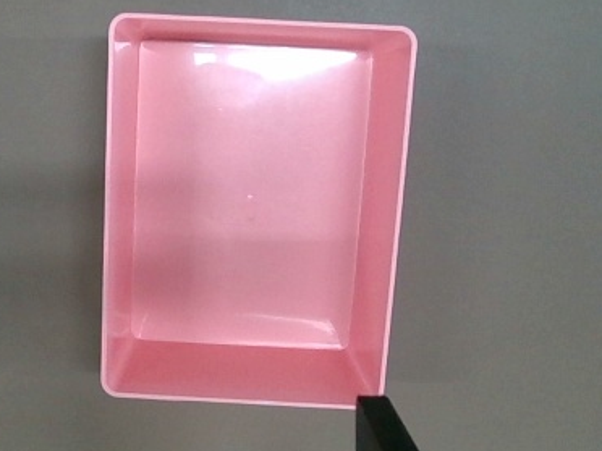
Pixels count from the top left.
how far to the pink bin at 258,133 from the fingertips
44.8 centimetres.
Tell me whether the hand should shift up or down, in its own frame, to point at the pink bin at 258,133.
Up.
